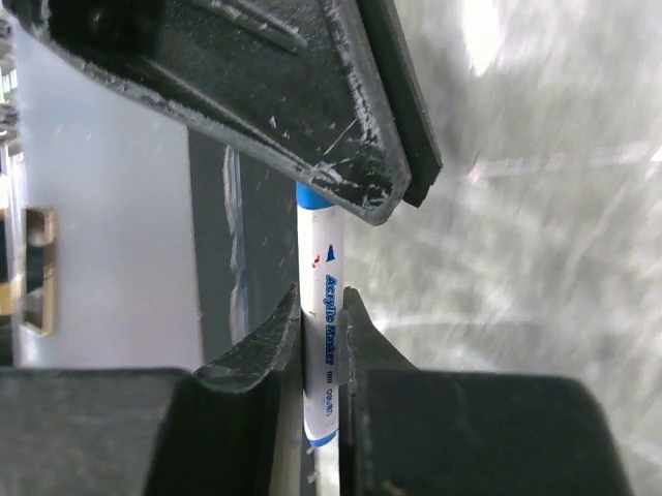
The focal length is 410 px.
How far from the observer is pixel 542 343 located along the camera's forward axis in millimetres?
202

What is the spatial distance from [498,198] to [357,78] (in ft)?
0.518

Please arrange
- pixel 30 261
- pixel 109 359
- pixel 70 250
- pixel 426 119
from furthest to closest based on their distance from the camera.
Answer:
pixel 30 261
pixel 70 250
pixel 109 359
pixel 426 119

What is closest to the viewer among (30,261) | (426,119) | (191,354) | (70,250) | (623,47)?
(426,119)

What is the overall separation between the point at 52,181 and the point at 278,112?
551 mm

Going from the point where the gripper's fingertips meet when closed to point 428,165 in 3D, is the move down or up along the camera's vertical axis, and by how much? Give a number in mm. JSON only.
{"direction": "up", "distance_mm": 36}

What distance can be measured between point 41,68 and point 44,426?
2.087 feet

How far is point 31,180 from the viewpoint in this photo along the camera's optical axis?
54.3cm

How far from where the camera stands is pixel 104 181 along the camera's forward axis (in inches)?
16.89

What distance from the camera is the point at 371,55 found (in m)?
0.075

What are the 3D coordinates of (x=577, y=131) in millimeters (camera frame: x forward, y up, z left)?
(189, 53, -112)

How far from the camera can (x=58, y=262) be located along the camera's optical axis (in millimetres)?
508

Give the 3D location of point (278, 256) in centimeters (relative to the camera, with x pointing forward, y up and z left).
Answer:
(29.7, -0.8, 4.4)

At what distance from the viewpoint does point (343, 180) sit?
0.082m

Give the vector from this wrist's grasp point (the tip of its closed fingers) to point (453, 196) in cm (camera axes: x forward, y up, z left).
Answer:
(7.5, 4.5, -6.9)

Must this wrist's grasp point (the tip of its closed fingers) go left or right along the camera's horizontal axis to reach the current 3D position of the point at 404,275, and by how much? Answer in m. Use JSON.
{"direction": "right", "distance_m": 0.045}

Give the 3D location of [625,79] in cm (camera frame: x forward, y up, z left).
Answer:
(17.7, 7.4, -12.6)

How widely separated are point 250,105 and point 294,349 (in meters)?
0.053

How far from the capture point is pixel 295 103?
0.080 metres

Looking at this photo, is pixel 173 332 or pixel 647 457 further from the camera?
pixel 173 332

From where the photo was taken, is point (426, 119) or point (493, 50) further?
point (493, 50)

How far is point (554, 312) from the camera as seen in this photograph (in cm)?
19.8

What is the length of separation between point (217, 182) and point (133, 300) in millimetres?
174

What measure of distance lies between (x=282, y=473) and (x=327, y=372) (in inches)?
2.03

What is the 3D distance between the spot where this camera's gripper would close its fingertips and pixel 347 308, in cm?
3.2

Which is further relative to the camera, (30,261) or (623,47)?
(30,261)

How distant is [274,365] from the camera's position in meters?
0.079
